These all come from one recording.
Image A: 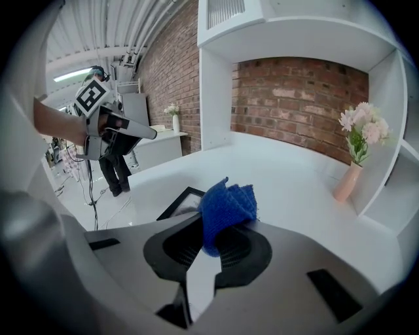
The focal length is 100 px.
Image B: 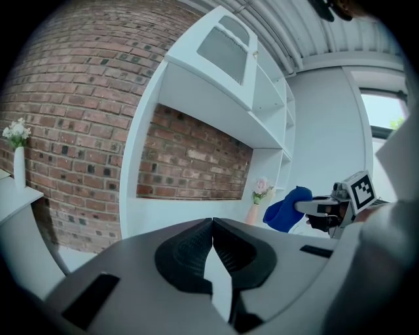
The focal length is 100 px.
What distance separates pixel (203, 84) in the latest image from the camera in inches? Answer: about 8.9 inches
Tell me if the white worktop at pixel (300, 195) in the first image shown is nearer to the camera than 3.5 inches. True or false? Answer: false
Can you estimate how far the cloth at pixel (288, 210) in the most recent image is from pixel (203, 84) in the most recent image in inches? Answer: about 15.7 inches
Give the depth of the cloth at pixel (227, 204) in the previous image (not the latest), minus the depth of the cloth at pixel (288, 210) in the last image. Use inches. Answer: -4.7 inches
